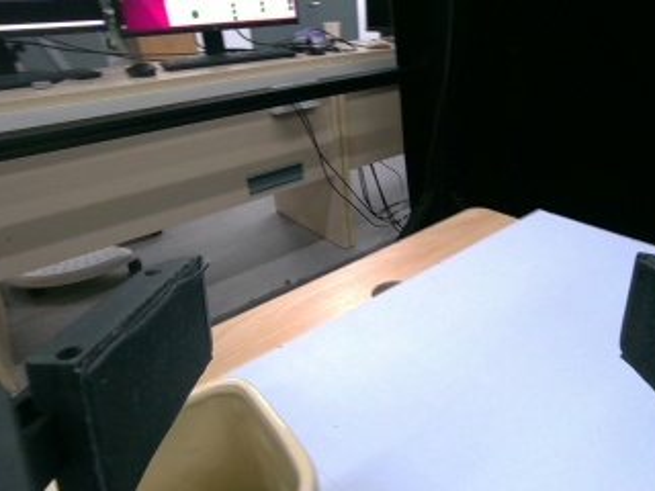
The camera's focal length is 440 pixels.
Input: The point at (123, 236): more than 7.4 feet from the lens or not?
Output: No.
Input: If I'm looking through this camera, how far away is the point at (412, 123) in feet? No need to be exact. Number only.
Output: 5
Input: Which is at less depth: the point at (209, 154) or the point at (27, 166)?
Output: point at (27, 166)
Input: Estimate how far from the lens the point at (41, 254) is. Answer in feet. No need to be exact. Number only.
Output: 4
